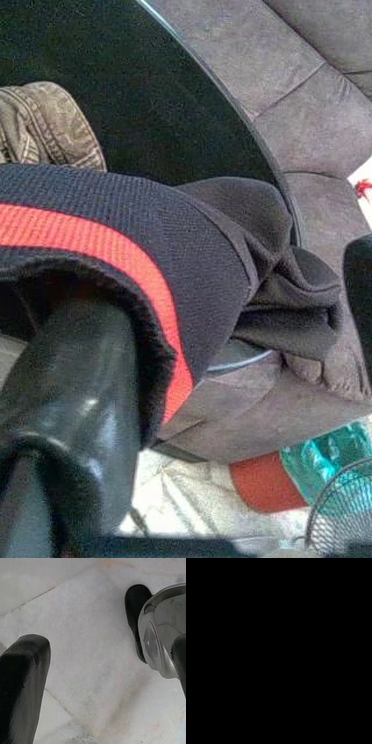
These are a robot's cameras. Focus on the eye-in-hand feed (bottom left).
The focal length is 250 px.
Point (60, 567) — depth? About 59.0 centimeters.
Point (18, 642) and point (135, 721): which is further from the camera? Point (135, 721).
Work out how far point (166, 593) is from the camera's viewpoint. About 28.6 centimeters.
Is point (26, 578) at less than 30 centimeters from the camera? No.
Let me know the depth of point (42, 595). About 60.8 centimeters.
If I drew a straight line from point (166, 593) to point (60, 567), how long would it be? About 37.4 centimeters.
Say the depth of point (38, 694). About 8.7 centimeters.
